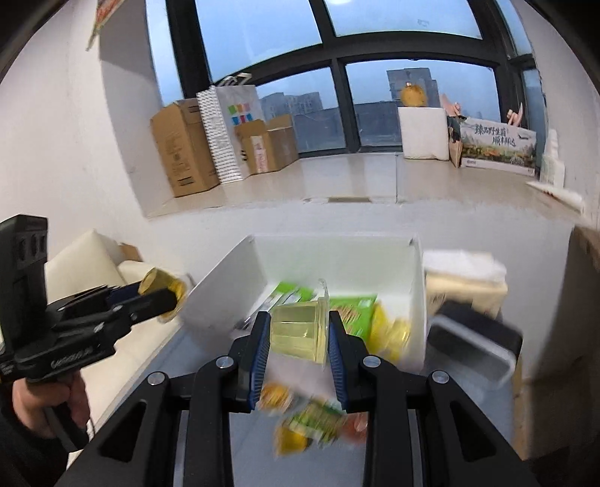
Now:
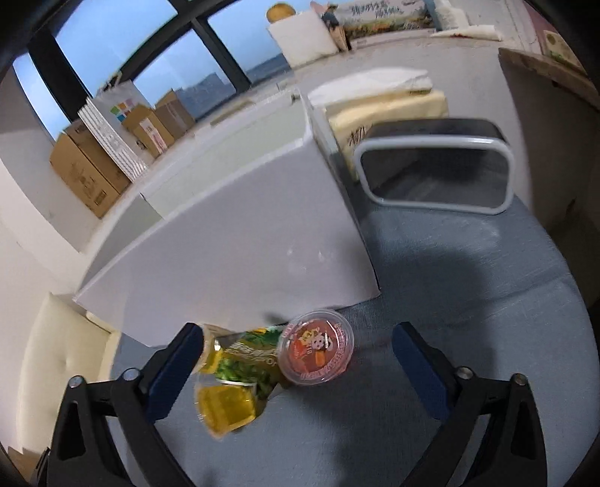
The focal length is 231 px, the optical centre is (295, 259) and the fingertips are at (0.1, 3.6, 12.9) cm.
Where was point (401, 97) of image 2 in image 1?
[479, 283]
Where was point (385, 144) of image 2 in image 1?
[447, 327]
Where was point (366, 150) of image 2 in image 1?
[438, 323]
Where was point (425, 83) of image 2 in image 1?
[500, 279]
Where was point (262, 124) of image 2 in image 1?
[380, 249]
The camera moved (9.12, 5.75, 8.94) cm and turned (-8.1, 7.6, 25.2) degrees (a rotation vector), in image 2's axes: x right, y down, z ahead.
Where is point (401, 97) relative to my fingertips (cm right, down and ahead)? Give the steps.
Same point in image 1: (479, 283)
Lens distortion: too large to triangulate
Depth by eye ≈ 16.7 cm
Right of the camera ≈ 10.3 cm
Down from the camera ≈ -15.8 cm
Offset = (right, down, depth) − fingertips = (10.3, -15.8, 16.7) − (0.1, 3.6, 12.9) = (10.2, -19.4, 3.8) cm
Between the fingers? no
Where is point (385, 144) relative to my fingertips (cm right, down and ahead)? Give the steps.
Same point in image 1: (447, 327)
Lens distortion: too large to triangulate
Depth by eye ≈ 15.0 cm
Right of the camera ≈ 6.8 cm
Down from the camera ≈ -8.7 cm
Offset = (right, down, depth) − fingertips = (6.8, -8.7, 15.0) − (0.1, 3.6, 12.9) = (6.7, -12.3, 2.1) cm
Between the fingers? no
